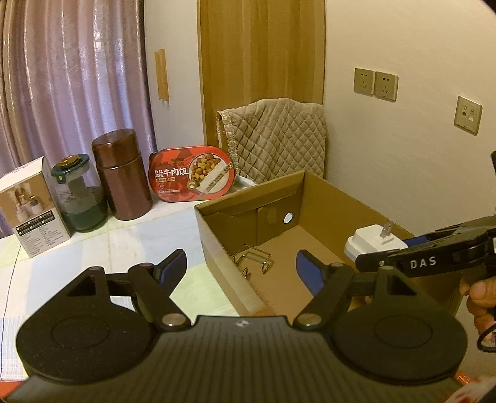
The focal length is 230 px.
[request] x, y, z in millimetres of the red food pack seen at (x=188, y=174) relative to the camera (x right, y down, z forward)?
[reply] (-126, -54, 534)
